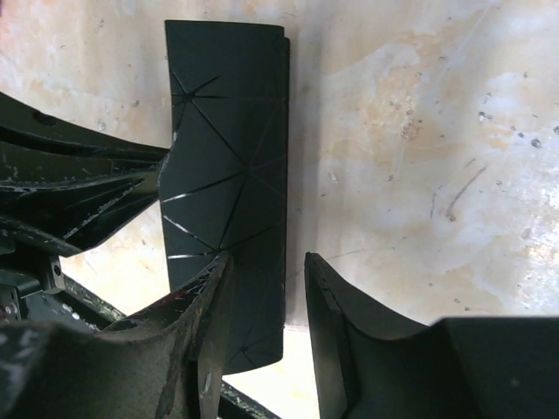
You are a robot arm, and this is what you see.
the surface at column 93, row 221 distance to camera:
17.7cm
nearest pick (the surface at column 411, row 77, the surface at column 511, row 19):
The surface at column 511, row 19
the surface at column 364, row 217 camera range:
16.6cm
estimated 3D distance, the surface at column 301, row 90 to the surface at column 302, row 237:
7.6cm
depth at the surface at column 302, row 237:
18.7cm
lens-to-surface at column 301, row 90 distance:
16.3cm
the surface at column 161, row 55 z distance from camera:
19.9cm
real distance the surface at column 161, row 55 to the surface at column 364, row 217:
14.9cm
